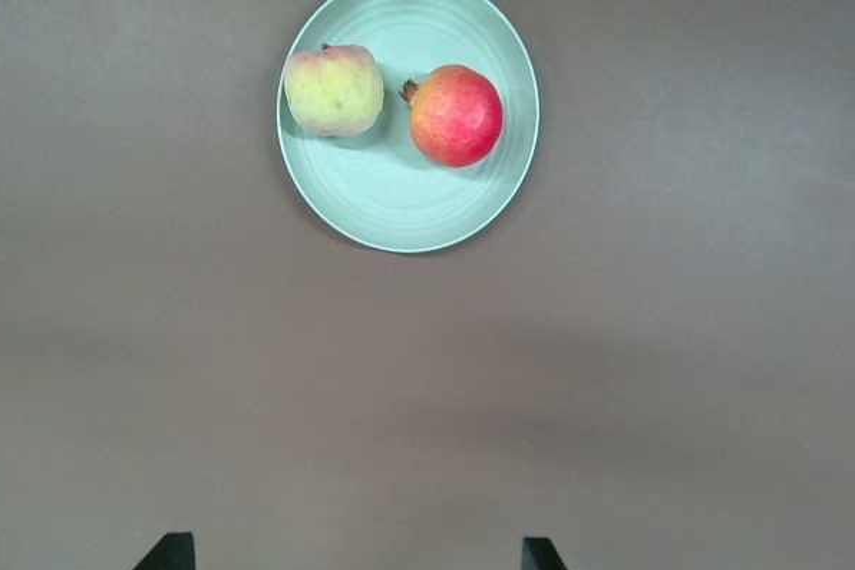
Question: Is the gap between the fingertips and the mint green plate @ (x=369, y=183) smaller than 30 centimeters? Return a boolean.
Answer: False

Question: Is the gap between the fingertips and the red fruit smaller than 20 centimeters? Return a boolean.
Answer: False

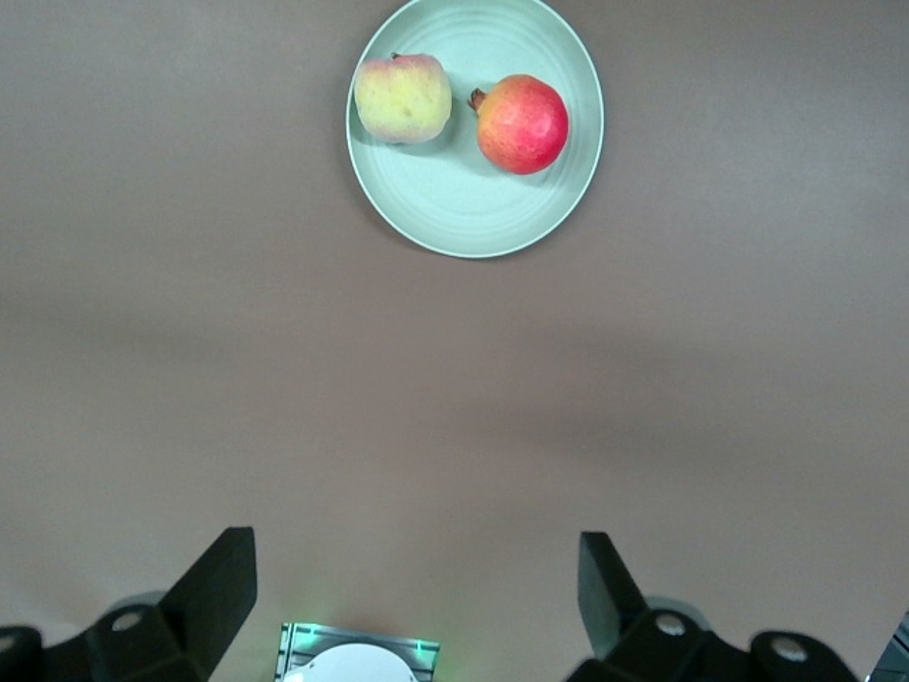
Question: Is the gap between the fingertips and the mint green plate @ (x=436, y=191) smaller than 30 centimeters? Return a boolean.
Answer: False

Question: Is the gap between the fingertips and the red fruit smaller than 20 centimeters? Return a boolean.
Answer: False

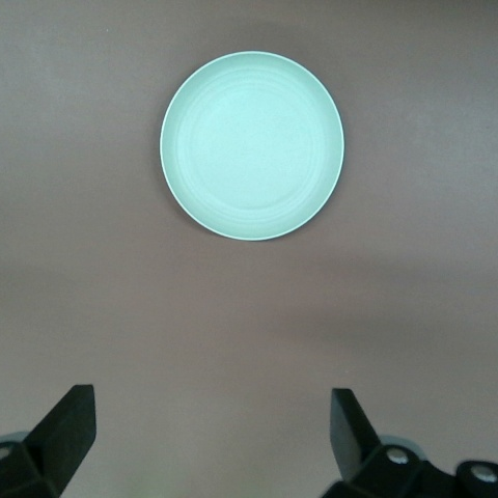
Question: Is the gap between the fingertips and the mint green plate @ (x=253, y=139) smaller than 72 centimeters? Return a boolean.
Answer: True

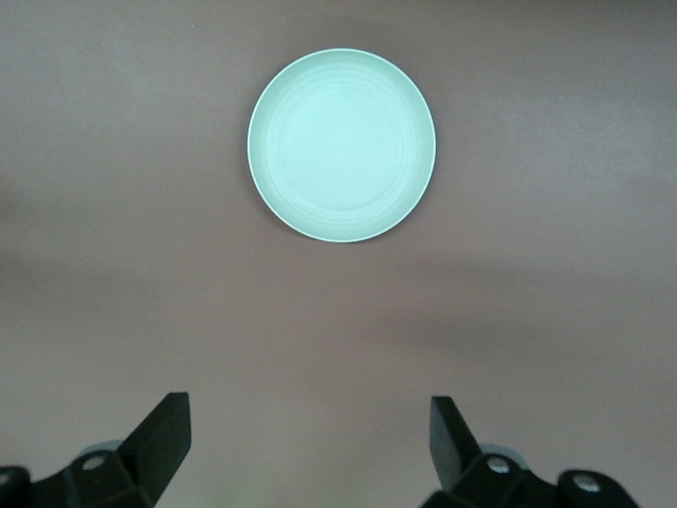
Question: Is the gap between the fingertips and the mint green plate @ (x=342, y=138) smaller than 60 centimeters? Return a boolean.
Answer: True

